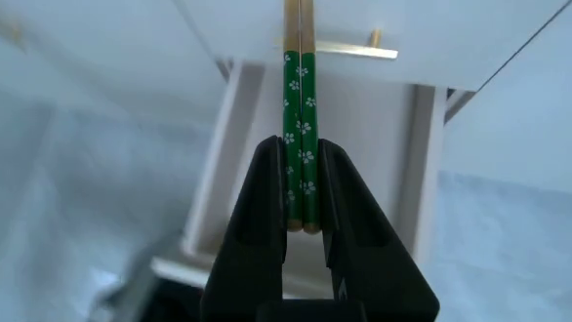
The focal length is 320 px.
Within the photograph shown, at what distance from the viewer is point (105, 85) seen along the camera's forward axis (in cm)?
77.5

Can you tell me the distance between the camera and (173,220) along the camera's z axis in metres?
1.07

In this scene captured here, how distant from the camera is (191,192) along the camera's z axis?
3.541 ft

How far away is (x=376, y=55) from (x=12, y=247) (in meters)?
1.40

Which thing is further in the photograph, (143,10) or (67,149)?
(67,149)

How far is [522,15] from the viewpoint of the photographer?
0.34m

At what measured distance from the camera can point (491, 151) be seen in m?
0.75

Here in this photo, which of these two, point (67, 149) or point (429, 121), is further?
point (67, 149)

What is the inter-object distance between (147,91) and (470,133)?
732mm

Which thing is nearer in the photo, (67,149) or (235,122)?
(235,122)

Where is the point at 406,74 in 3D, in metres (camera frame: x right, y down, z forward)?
(0.181, -0.131, 0.486)

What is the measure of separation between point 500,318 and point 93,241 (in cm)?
127.6

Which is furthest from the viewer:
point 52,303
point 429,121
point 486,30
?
point 52,303

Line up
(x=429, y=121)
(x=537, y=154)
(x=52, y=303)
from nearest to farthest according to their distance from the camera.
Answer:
1. (x=429, y=121)
2. (x=537, y=154)
3. (x=52, y=303)

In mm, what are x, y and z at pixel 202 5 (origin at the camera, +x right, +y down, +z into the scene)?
(-105, -196, 395)

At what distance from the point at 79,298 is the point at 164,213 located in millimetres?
409

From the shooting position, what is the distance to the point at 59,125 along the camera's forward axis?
3.861 ft

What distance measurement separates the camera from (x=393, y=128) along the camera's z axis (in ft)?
2.10

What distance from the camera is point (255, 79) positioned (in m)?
0.63

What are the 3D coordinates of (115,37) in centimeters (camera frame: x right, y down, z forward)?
(-28.4, -20.6, 51.8)

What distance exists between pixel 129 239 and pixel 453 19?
3.631ft

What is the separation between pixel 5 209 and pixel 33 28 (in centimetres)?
85.5

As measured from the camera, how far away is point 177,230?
3.478 ft
